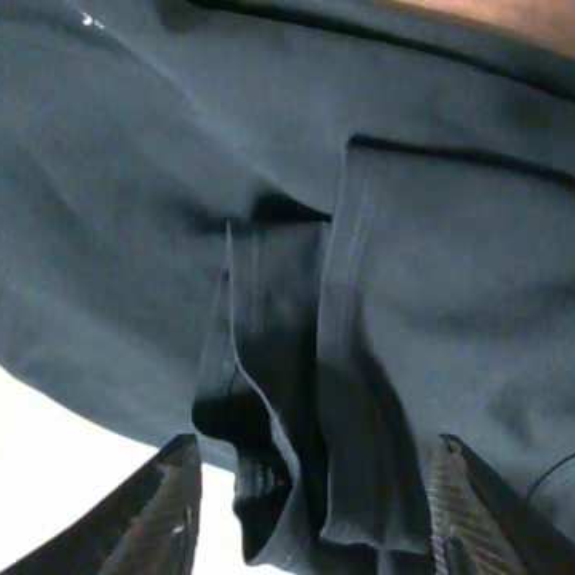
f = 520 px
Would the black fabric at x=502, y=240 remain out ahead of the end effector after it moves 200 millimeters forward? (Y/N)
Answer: N
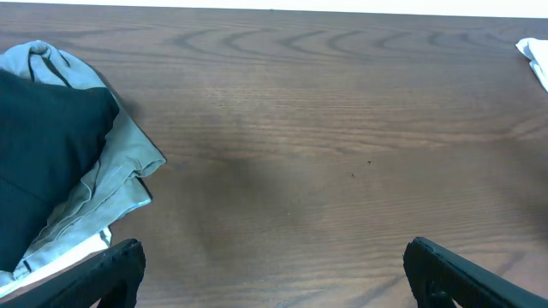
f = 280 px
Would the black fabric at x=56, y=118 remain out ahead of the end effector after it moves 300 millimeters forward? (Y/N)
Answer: N
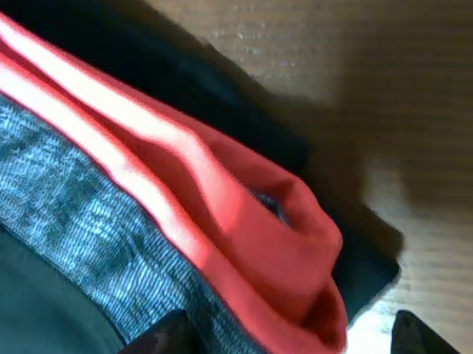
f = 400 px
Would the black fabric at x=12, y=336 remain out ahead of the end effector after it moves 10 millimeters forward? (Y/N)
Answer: Y
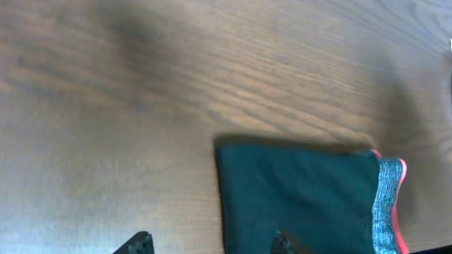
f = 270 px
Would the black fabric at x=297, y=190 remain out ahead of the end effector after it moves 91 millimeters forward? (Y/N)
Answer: Y
